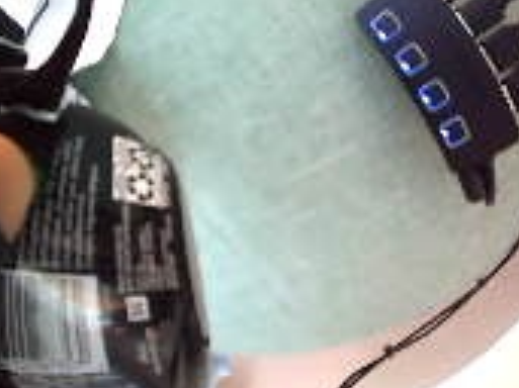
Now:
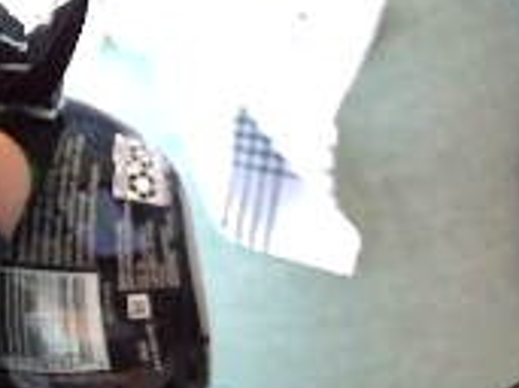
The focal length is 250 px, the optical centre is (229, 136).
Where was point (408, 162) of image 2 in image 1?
[187, 74]
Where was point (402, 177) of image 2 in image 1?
[184, 91]
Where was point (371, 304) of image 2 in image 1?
[204, 227]
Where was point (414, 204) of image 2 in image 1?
[206, 118]
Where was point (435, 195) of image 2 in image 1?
[227, 104]
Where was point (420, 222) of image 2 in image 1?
[219, 136]
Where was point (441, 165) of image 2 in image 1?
[226, 69]
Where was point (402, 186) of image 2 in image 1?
[187, 101]
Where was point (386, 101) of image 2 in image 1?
[156, 19]
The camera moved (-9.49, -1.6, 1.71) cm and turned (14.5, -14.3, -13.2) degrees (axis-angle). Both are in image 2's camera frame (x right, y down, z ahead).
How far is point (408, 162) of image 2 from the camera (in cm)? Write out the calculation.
Match in image 1: (187, 74)
Lens distortion: too large to triangulate
Depth: about 12.8 cm
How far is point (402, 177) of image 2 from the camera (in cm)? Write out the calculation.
Match in image 1: (184, 91)
Lens distortion: too large to triangulate
Depth: about 13.0 cm
